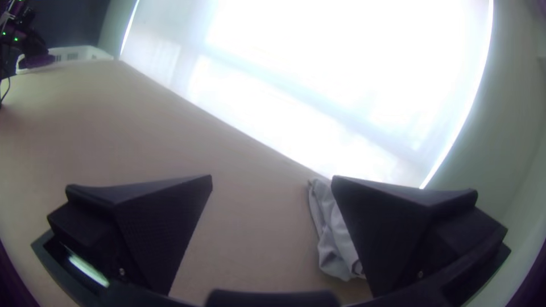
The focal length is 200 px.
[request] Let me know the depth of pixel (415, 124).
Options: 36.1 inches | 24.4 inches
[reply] 24.4 inches
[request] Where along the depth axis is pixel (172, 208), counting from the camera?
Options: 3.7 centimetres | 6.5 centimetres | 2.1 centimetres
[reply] 6.5 centimetres
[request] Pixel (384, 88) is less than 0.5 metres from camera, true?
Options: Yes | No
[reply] No
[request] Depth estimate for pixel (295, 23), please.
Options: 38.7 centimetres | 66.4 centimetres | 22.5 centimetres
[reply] 66.4 centimetres
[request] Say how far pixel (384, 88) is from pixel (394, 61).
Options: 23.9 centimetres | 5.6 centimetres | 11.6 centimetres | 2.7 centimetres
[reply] 11.6 centimetres
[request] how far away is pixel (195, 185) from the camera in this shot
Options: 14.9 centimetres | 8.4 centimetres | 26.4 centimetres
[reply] 8.4 centimetres
